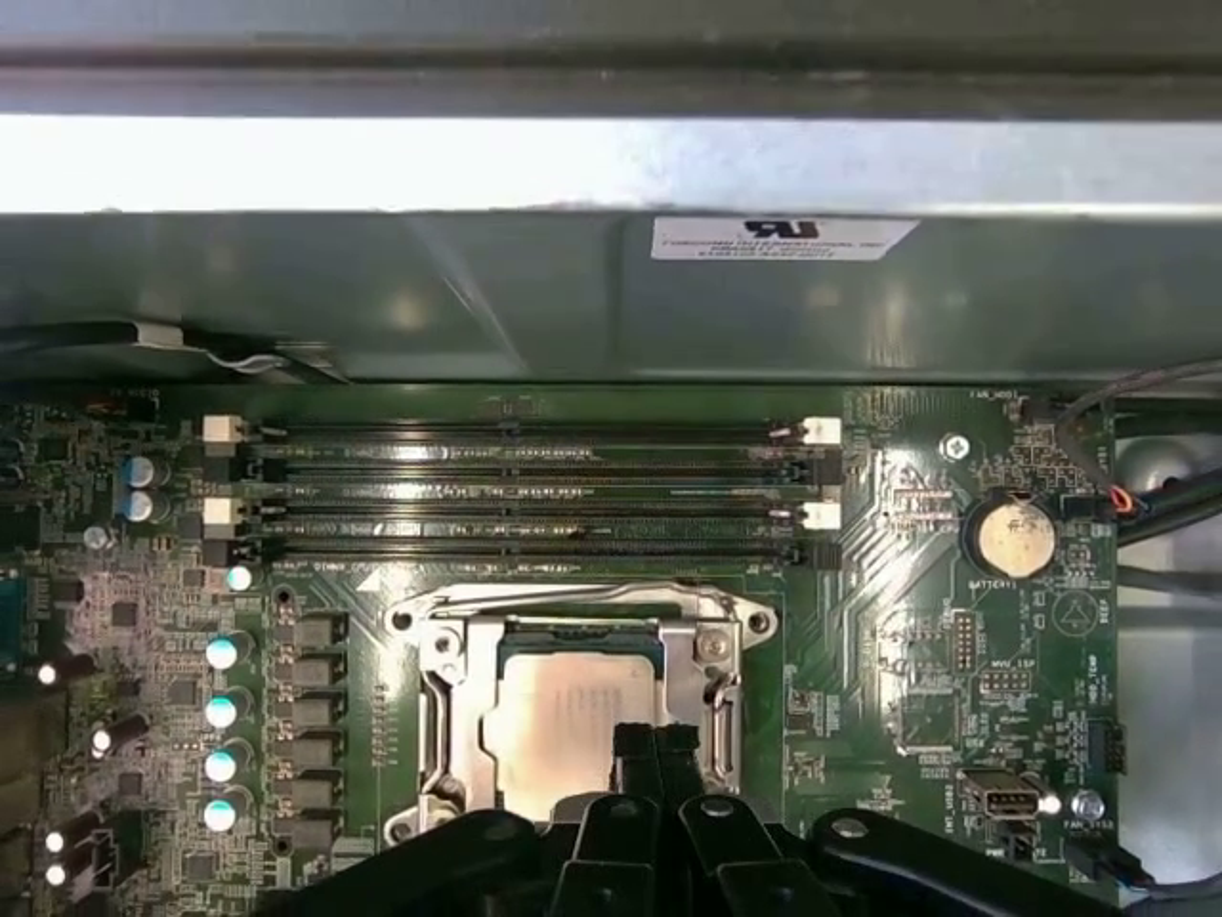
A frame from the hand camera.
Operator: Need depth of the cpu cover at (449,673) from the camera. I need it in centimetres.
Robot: About 19.8 cm.
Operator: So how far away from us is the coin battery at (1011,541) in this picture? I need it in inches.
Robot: Close to 7.6 in.
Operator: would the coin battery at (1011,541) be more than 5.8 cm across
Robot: No
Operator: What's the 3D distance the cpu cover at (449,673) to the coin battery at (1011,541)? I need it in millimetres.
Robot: The distance is about 150 mm.
